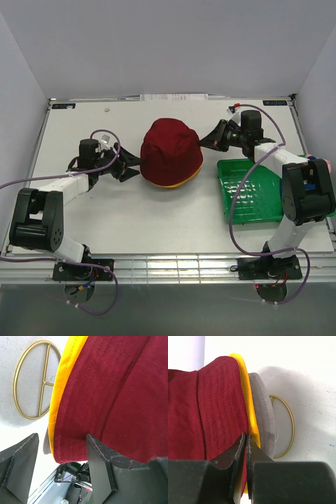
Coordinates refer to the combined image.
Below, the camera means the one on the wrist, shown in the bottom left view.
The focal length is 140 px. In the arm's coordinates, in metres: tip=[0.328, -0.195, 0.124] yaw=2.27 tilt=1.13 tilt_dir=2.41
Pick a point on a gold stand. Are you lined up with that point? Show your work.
Gold stand: pixel (33, 381)
Where the gripper would land if it went straight down: (62, 436)
Error right in the picture ≈ 0.085 m, ignoring height (the point only appears left of the landing spot because of the viewpoint)
Error up in the picture ≈ 0.003 m
Picture right, in the arm's axes = (cos(yaw), sin(yaw)) = (cos(2.27), sin(2.27)) = (-0.644, 0.765)
Picture up, in the arm's axes = (-sin(yaw), cos(yaw)) = (-0.765, -0.644)
Move = error right * picture right + error up * picture up = 0.085 * (-0.644, 0.765) + 0.003 * (-0.765, -0.644) = (-0.057, 0.063) m
Goal = tip + move = (0.328, -0.195) + (-0.057, 0.063) = (0.271, -0.132) m
Distance to move = sqrt((-0.057)^2 + 0.063^2) = 0.085 m
Lined up (within 0.02 m)? 0.085 >= 0.02, so no
